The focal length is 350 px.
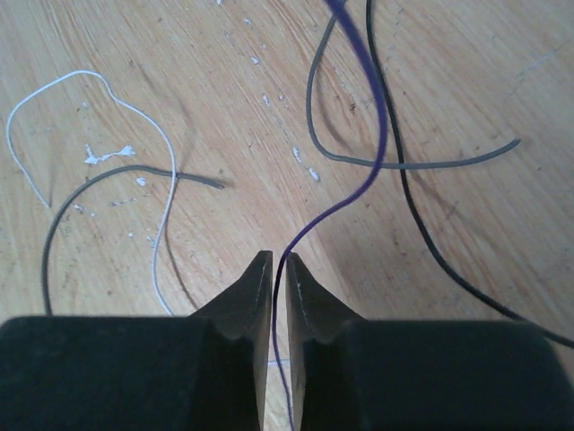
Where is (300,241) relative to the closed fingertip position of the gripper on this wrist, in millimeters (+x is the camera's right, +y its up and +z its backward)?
(11, 5, -40)

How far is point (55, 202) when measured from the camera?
0.788ft

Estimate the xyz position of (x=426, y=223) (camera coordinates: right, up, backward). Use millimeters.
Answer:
(67, -3, -172)

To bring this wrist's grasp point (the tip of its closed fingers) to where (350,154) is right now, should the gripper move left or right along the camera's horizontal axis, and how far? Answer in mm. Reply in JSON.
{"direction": "right", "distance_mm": 38}

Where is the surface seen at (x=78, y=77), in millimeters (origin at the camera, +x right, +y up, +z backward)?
(-149, 99, -247)

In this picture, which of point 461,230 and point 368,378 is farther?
point 461,230

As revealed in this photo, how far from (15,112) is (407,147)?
11.06 inches

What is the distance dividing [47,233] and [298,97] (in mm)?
192

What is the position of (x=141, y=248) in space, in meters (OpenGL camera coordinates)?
(-0.091, -0.019, -0.216)

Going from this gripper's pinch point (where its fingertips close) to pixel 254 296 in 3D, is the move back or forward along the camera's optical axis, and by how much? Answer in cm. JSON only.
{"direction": "back", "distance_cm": 5.5}

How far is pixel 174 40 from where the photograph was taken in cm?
22.8

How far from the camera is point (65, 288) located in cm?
22.9

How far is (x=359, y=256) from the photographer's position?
17.9 cm

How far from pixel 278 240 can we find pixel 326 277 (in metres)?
0.03

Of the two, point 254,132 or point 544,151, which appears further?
point 254,132

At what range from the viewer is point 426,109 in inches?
7.01

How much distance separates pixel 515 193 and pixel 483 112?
0.138ft

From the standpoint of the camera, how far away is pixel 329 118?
0.19 metres

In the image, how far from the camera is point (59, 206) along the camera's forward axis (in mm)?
238

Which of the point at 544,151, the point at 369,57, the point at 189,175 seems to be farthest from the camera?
the point at 189,175

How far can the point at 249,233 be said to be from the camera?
19.7 cm

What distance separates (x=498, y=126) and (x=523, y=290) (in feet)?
0.26

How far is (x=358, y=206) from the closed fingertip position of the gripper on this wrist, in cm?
5.8

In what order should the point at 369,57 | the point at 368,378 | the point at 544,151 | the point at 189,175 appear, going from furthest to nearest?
the point at 189,175, the point at 369,57, the point at 544,151, the point at 368,378

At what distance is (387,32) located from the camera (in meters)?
0.19

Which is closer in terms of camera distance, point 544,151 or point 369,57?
point 544,151

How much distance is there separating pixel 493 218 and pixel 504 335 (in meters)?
0.15
